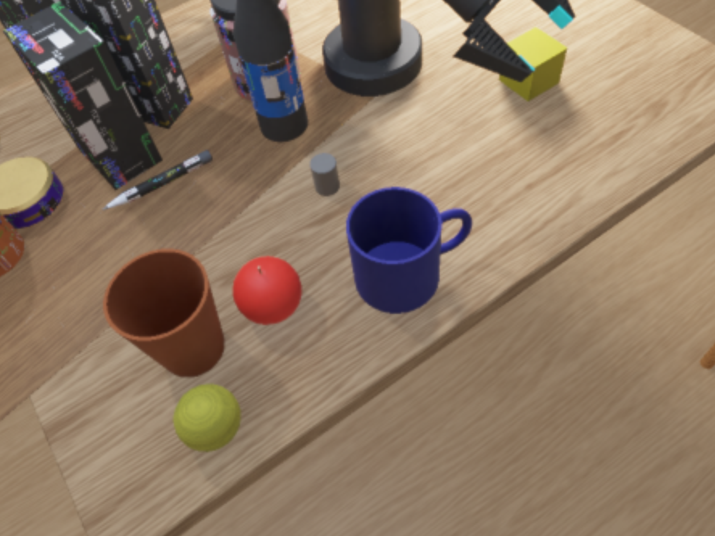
The mug seen at [400, 237] and the can seen at [23, 190] are 0.424 meters apart.
Of the can seen at [23, 190] and the spot at pixel [200, 293], the more remote from the camera is the can seen at [23, 190].
The camera is separated from the block seen at [543, 61] by 0.720 meters.
The segment joining the block seen at [543, 61] and the spot at pixel [102, 156] has a length of 0.509 meters.
The distance separating the spot at pixel [200, 293] and the spot at pixel [311, 507] is roughly 0.848 meters.
Of the mug seen at [400, 237] and the spot at pixel [311, 507], the more distant from the viewpoint is the spot at pixel [311, 507].
